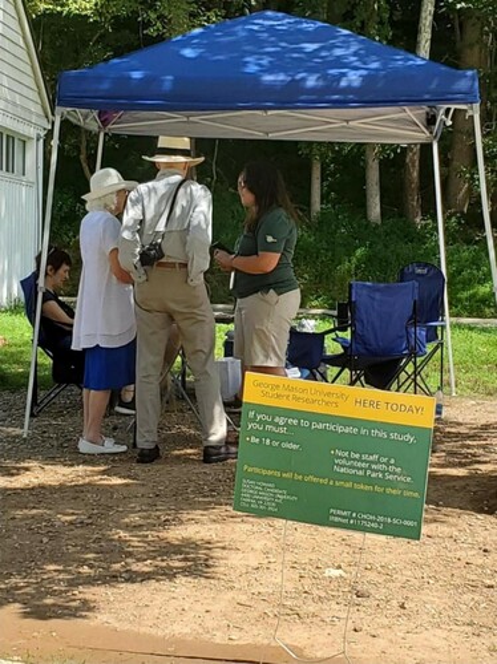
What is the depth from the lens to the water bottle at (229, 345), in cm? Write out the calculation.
Opposite edges: (229, 330), (228, 357)
Actual size across the view: about 21.3 cm
Size in the image = sqrt((229 - 228)^2 + (357 - 330)^2) = 27 px
Focal length: about 1280 px
Distance from the camera = focal length * actual size / size in the image = 1280 * 21.3 / 27 = 1009.8 cm
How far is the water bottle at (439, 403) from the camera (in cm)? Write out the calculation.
Opposite edges: (439, 388), (439, 418)
Actual size across the view: about 23.4 cm
Size in the image = 418 - 388 = 30 px
Distance from the camera = focal length * actual size / size in the image = 1280 * 23.4 / 30 = 998.4 cm
